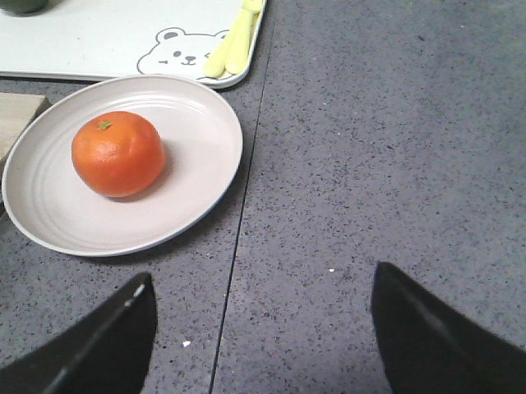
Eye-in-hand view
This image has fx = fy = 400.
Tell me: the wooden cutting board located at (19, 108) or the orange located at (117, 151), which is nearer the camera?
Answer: the orange
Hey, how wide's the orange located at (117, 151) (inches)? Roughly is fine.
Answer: 3 inches
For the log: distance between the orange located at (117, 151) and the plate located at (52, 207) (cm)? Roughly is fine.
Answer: 8 centimetres
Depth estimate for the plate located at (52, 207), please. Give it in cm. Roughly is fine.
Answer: 34 centimetres
